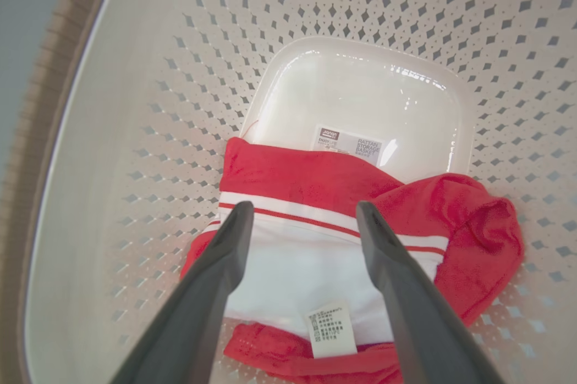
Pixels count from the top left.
I'm wondering whether the care tag is less wide than 6.5 centimetres. Yes or no? Answer: yes
How far is the care tag to the red garment (centimeters)? Tell me briefly. Answer: Roughly 4.3 centimetres.
What's the z-distance of the red garment from the camera (centimeters)? Tell me briefly. Answer: 17.0 centimetres from the camera.
